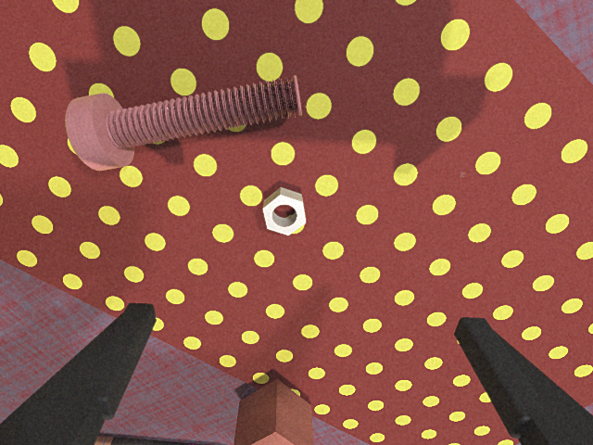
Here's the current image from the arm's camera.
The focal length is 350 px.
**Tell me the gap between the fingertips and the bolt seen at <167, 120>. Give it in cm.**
9.2 centimetres.

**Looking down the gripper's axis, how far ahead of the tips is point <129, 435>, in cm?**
7.4 centimetres.

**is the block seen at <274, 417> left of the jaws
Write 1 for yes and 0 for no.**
1

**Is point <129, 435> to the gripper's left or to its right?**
Left.

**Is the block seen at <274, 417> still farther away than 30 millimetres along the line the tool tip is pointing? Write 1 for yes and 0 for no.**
1

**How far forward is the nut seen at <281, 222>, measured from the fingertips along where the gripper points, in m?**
0.071 metres.

